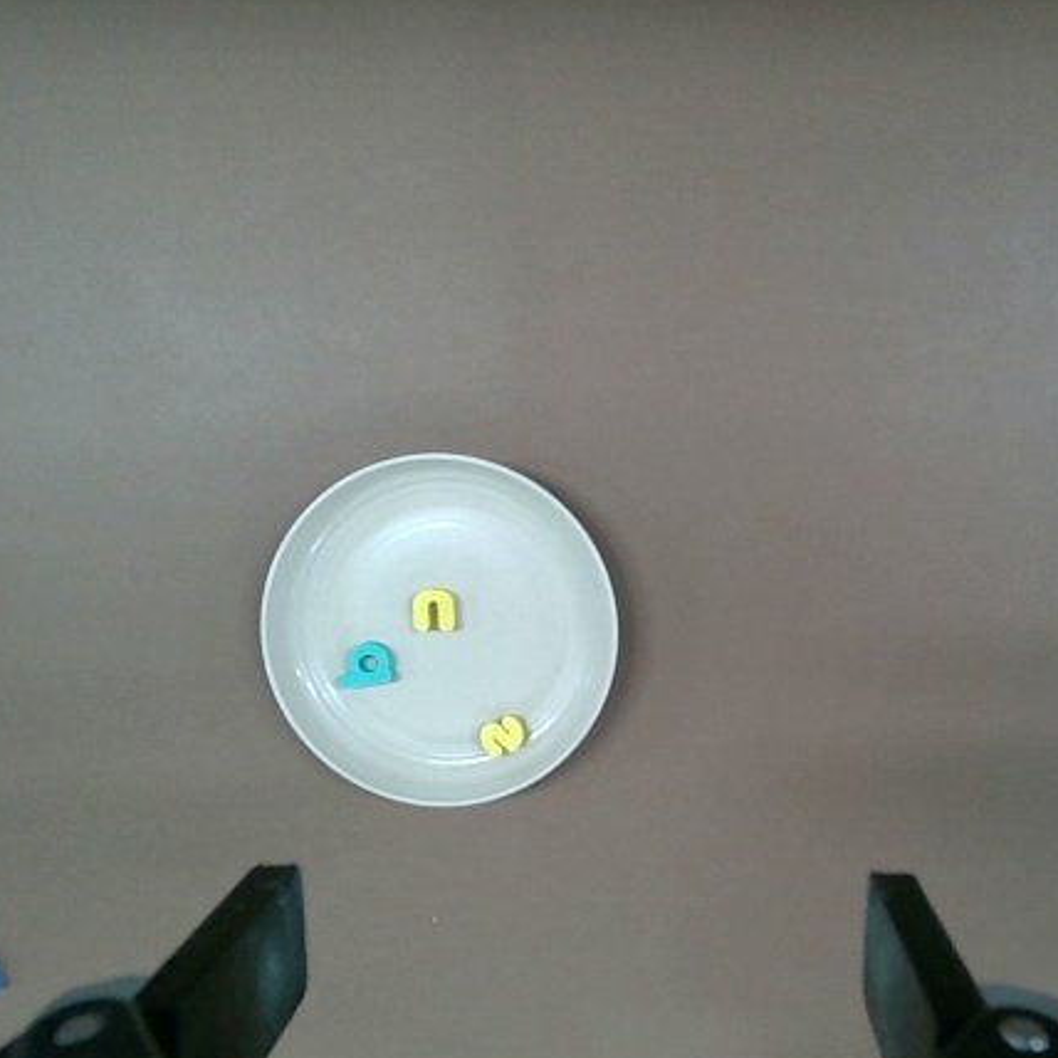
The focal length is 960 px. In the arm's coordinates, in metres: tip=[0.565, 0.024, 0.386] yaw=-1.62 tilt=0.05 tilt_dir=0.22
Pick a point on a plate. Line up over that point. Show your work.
Plate: at (483, 688)
Where the gripper would land: (640, 601)
Gap right in the image ≈ -0.092 m
Gap up in the image ≈ -0.049 m
Image right, in the arm's axes = (cos(yaw), sin(yaw)) = (cos(-1.62), sin(-1.62)) = (-0.049, -0.999)
Image up, in the arm's axes = (-sin(yaw), cos(yaw)) = (0.999, -0.049)
Move = gap right × image right + gap up × image up = -0.092 × (-0.049, -0.999) + (-0.049) × (0.999, -0.049) = (-0.044, 0.094) m
Target = tip + move = (0.565, 0.024) + (-0.044, 0.094) = (0.521, 0.118) m
Distance to move = √((-0.044)² + 0.094²) = 0.104 m
Lined up already (within 0.02 m)? 0.104 ≥ 0.02, so no
